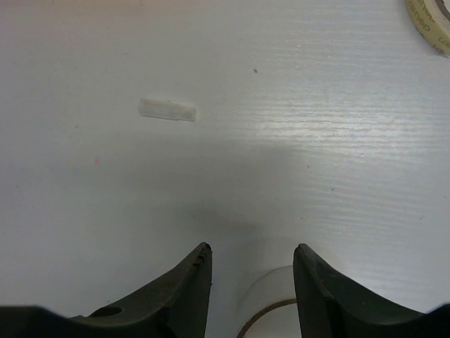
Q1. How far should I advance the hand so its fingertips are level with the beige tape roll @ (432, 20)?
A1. Approx. 0.103 m.

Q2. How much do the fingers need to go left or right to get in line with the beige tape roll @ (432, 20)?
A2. Right 0.097 m.

